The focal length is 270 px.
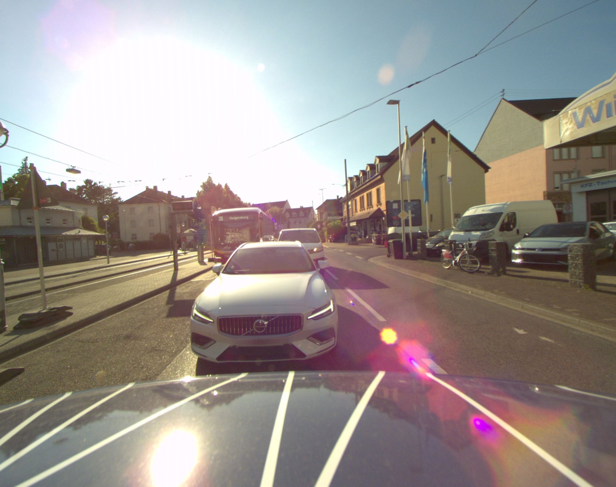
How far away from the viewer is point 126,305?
6413mm

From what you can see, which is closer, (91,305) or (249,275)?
(249,275)

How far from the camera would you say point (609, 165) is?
31147mm

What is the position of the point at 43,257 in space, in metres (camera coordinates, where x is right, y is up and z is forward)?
(-25.23, -1.33, 23.81)

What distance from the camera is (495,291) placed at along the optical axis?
7.15 meters

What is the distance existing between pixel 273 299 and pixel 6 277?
2050 cm

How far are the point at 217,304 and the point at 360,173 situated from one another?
37.4 metres

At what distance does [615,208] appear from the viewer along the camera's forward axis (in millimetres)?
18183

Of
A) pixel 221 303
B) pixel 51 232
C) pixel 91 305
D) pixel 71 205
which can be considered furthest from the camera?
pixel 71 205

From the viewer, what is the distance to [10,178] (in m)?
40.4

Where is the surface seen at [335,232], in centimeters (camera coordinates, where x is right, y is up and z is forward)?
(426, 174, 4309)

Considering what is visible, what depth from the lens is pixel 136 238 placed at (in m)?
56.8

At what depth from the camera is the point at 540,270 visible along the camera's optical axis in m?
9.52

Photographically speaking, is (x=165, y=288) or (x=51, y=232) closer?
(x=165, y=288)

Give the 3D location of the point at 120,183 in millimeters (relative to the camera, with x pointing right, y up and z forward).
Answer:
(-11121, 3547, 14994)

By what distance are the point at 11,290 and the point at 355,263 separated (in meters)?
15.5

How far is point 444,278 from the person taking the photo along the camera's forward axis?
9.07 metres

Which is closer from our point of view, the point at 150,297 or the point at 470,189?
the point at 150,297

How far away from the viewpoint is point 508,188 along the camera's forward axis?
3586cm

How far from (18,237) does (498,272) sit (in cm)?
3238

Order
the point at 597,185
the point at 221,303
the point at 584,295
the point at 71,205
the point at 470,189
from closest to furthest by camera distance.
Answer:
1. the point at 221,303
2. the point at 584,295
3. the point at 597,185
4. the point at 470,189
5. the point at 71,205

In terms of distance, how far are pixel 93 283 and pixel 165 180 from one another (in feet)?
22.8

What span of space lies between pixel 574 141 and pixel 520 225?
484 cm
